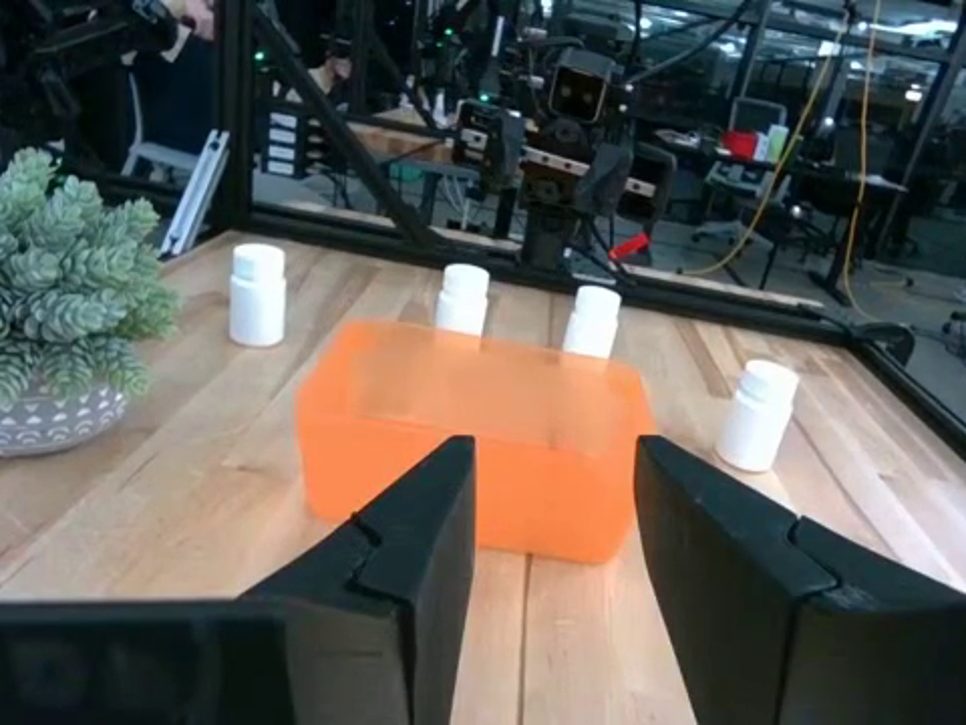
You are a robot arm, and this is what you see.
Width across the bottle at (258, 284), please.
Roughly 3.7 cm.

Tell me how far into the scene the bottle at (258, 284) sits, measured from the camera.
Roughly 48.6 cm.

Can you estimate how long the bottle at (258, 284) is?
Roughly 7.6 cm.

